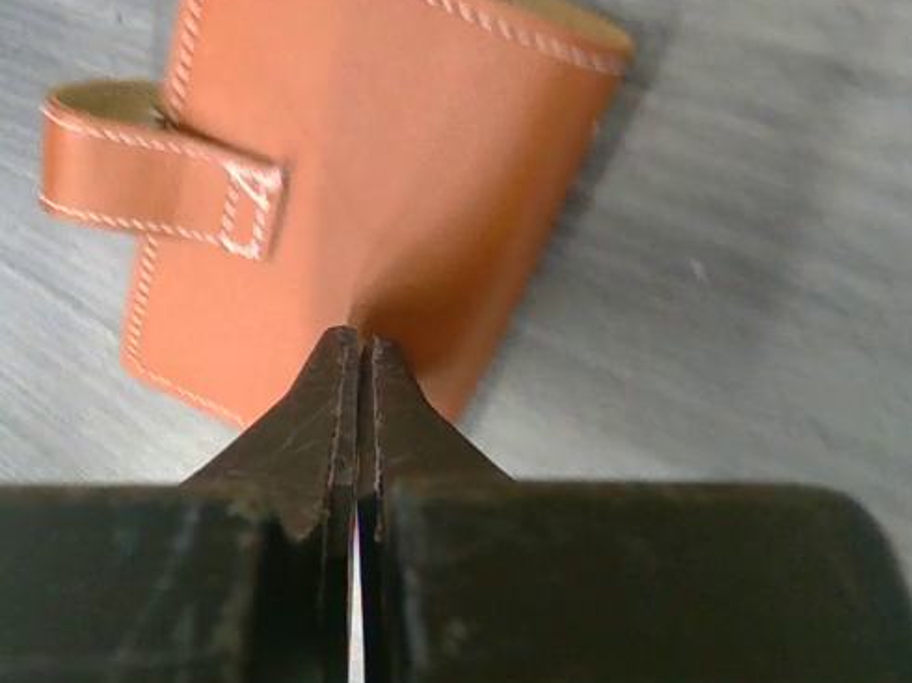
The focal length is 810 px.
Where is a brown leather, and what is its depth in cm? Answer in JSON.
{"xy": [386, 67], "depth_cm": 12.6}
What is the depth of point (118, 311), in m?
0.221
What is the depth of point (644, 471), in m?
0.145
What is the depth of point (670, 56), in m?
0.122
